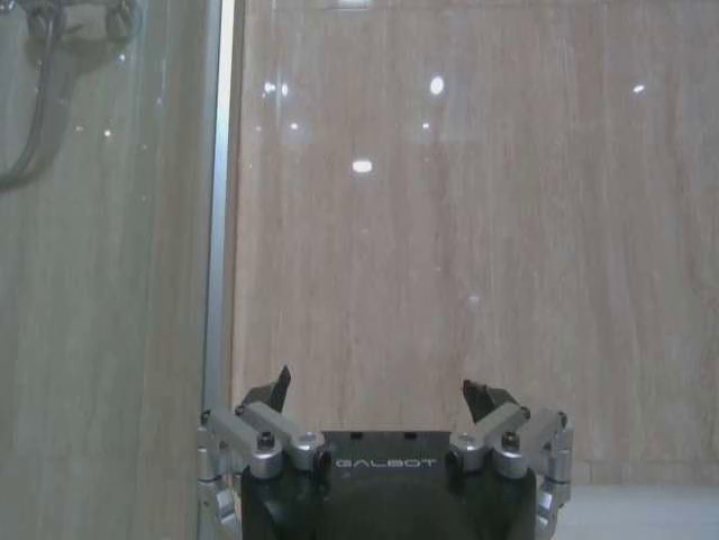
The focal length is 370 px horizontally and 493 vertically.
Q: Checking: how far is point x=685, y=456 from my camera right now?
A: 0.491 meters
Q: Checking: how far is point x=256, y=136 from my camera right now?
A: 0.606 meters
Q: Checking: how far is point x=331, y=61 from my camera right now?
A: 0.629 meters
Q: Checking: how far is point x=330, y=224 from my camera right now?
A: 0.575 meters
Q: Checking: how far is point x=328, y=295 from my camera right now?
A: 0.554 meters
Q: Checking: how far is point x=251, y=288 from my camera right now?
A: 0.559 meters
